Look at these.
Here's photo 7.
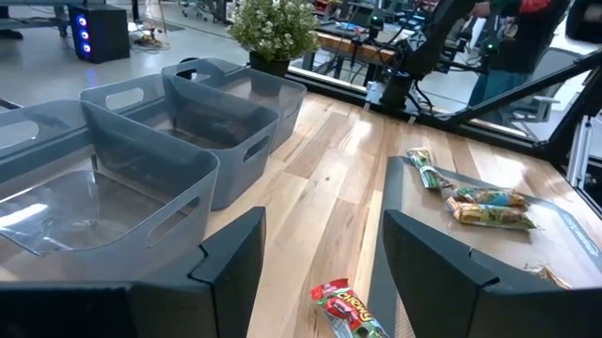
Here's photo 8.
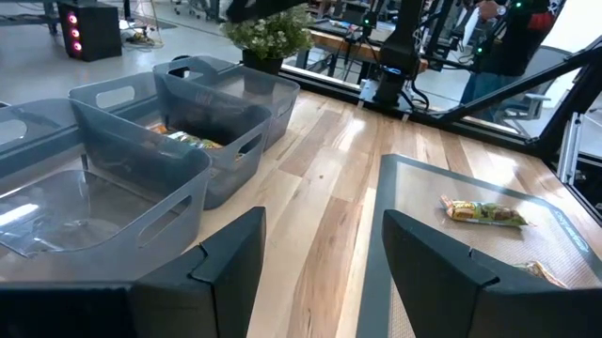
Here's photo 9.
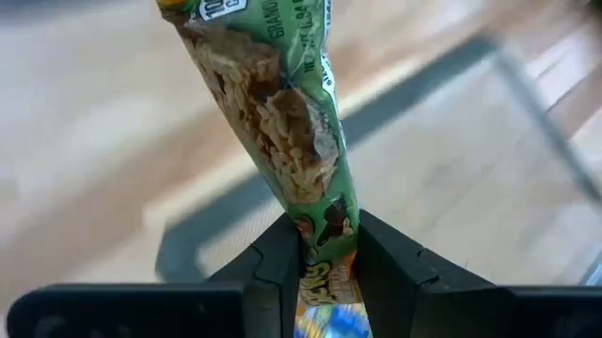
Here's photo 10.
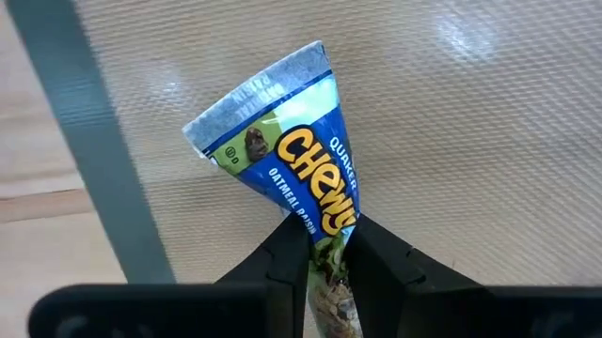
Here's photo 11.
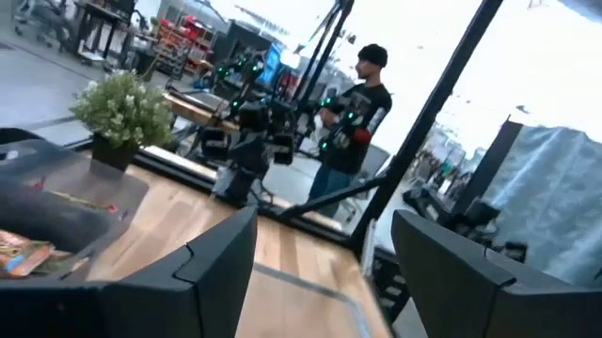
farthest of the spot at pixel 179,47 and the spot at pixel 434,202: the spot at pixel 179,47
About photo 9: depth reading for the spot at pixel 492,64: 35.1 cm
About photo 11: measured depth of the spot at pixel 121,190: 51.2 cm
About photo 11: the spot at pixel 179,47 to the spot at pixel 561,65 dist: 407.9 cm
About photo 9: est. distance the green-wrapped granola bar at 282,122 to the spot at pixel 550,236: 38.5 cm
